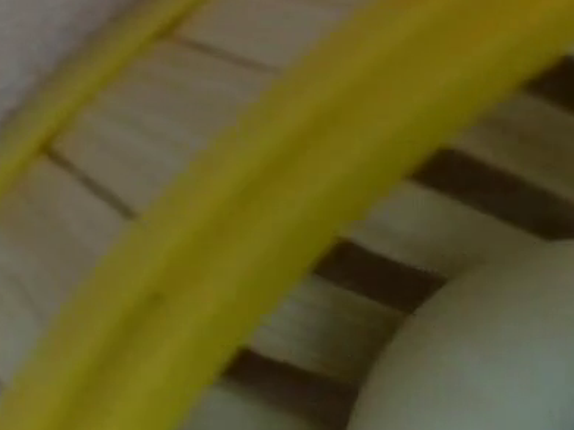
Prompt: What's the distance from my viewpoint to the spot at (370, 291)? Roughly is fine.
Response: It's roughly 14 centimetres from the lens.

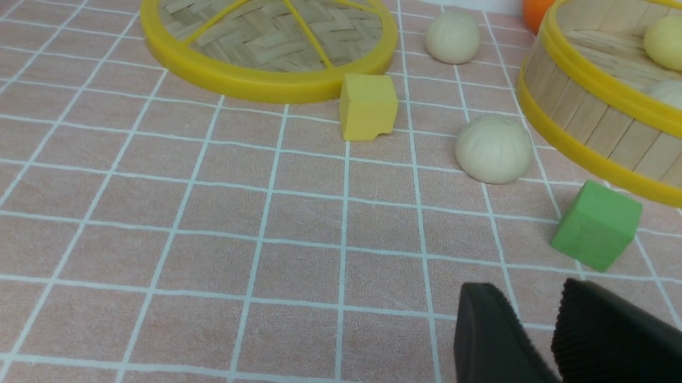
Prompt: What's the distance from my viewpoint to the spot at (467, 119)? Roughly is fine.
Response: It's roughly 39 centimetres from the lens.

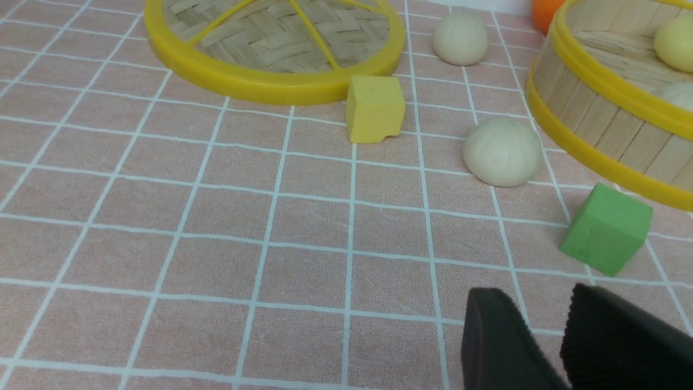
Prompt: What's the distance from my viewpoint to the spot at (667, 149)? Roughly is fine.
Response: It's roughly 33 centimetres from the lens.

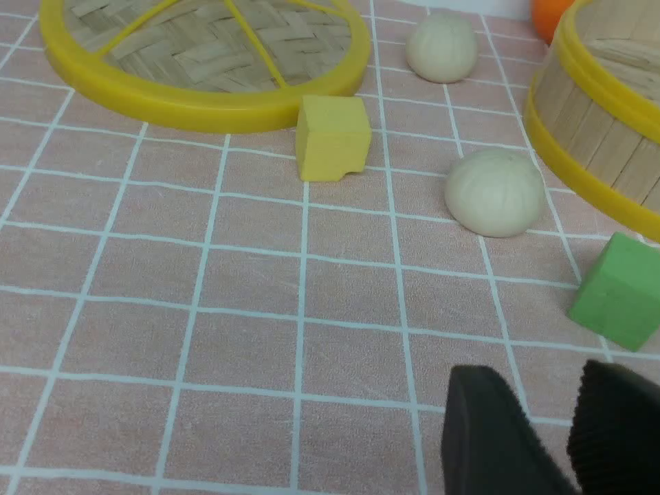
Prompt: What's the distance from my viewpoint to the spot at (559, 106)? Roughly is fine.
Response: It's roughly 39 centimetres from the lens.

